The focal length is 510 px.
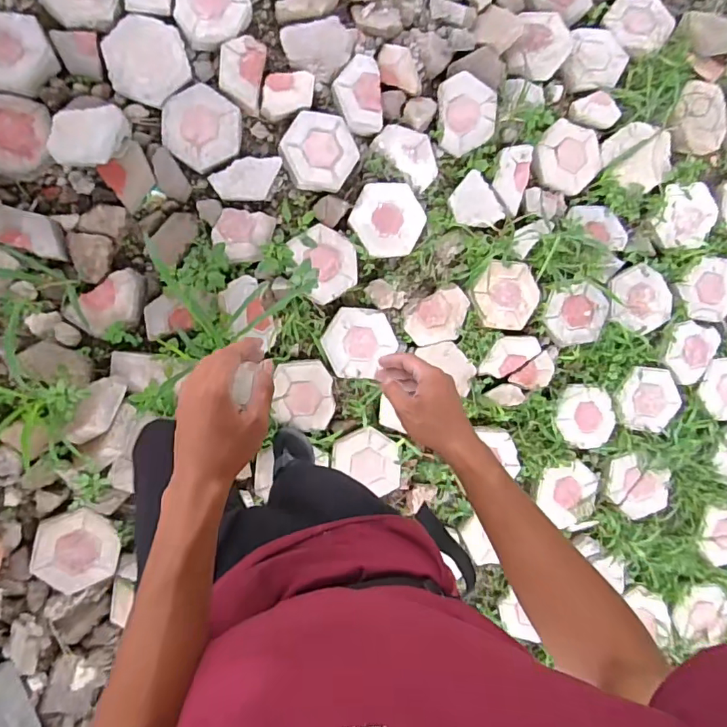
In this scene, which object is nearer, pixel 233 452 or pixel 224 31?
pixel 233 452

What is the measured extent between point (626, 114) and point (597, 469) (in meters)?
1.080

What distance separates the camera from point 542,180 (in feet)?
4.954

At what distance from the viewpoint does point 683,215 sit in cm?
154.6

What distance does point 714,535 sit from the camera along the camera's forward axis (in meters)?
1.656

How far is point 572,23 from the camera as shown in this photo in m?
1.541

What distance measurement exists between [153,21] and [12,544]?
140.8 centimetres

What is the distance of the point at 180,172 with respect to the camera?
4.543 feet

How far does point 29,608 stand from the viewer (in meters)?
1.311

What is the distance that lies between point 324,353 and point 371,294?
0.217 meters

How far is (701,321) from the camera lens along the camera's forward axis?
1.571 metres

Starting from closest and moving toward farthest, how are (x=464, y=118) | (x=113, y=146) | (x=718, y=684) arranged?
1. (x=718, y=684)
2. (x=113, y=146)
3. (x=464, y=118)

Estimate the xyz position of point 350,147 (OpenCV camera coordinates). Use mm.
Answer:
(-38, -607, 1427)

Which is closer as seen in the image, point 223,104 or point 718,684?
point 718,684

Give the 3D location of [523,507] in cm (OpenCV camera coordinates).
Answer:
(15.1, 13.6, 47.8)

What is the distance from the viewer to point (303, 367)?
4.595 feet

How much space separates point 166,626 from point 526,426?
1300 millimetres

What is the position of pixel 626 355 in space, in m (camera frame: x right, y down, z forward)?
(0.813, -0.025, 1.567)

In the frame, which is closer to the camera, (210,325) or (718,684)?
(718,684)

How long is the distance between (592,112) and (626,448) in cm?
102.3

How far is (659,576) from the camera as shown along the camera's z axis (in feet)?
5.325

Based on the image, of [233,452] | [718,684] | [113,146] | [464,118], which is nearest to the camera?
[718,684]

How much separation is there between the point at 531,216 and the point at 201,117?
962 mm
